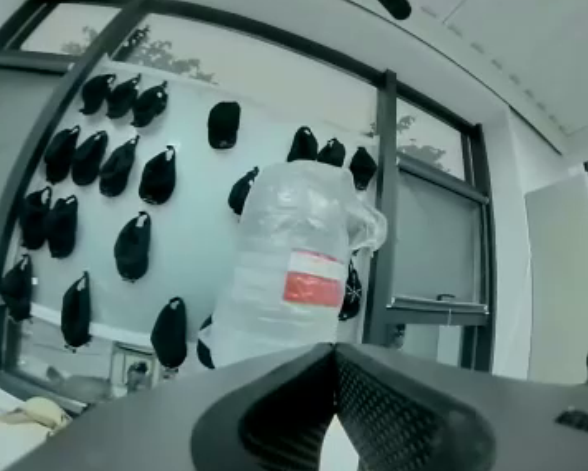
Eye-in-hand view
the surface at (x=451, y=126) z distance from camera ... 1.641 m
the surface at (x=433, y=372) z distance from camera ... 0.076 m
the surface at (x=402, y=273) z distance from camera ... 1.185 m
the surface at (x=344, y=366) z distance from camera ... 0.099 m
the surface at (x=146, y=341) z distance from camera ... 0.904 m
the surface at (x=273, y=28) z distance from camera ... 1.284 m
